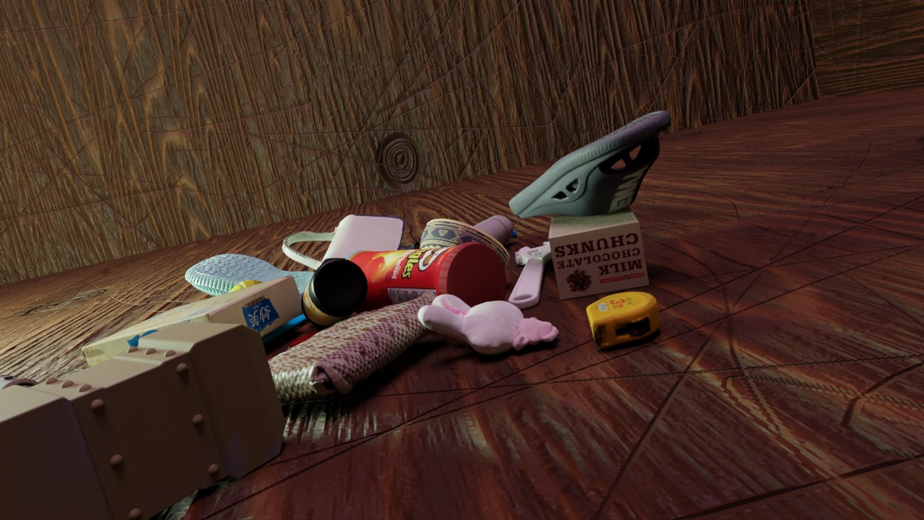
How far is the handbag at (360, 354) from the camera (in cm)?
61.4
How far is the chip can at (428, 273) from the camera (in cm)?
75.6
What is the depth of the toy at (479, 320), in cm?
60.3
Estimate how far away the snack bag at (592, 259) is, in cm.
79.7
